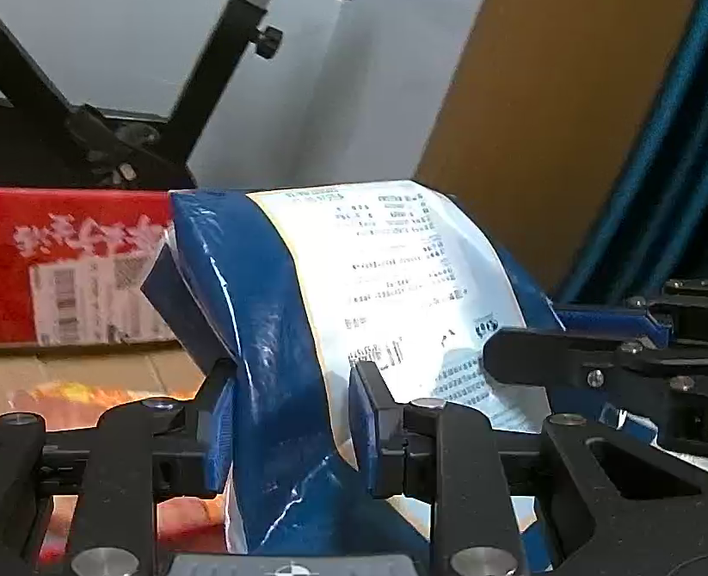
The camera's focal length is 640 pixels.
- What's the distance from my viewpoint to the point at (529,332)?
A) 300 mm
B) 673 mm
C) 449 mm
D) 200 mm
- D) 200 mm
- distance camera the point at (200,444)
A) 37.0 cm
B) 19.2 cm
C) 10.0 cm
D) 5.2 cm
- C) 10.0 cm
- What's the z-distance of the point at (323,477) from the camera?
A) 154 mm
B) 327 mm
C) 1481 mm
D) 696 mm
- A) 154 mm
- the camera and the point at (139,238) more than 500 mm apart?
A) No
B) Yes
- A) No
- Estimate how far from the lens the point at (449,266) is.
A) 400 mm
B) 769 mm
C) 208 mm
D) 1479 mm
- C) 208 mm
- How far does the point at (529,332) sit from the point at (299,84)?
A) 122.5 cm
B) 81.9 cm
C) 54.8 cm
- A) 122.5 cm
